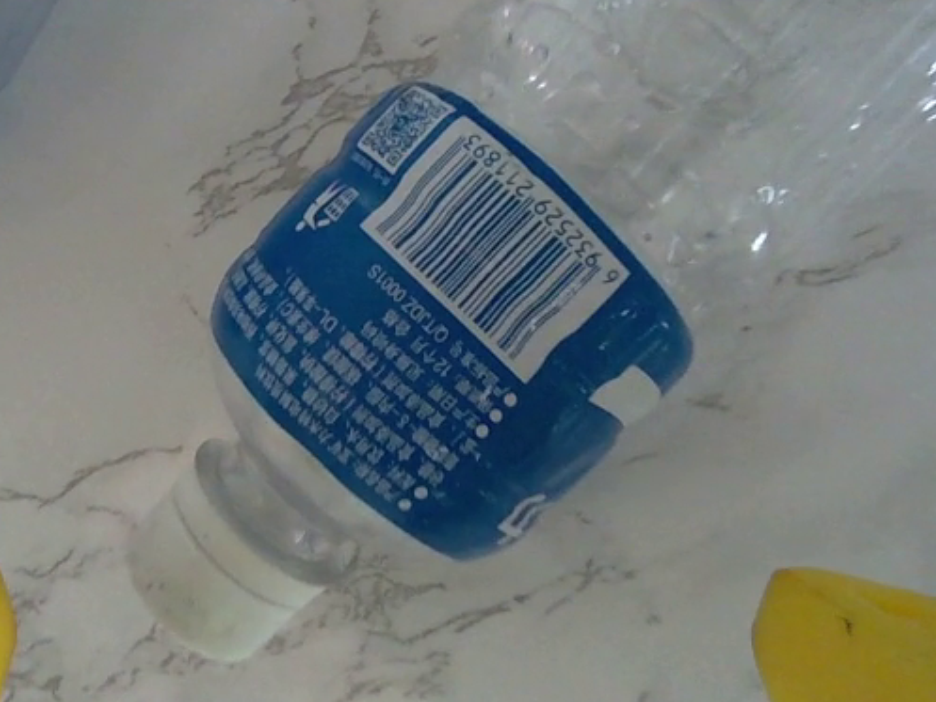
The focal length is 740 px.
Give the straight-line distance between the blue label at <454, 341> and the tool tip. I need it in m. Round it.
0.04 m

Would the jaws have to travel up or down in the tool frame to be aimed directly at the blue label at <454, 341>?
up

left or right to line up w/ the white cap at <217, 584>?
left

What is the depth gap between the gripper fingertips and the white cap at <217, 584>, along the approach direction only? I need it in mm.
14 mm

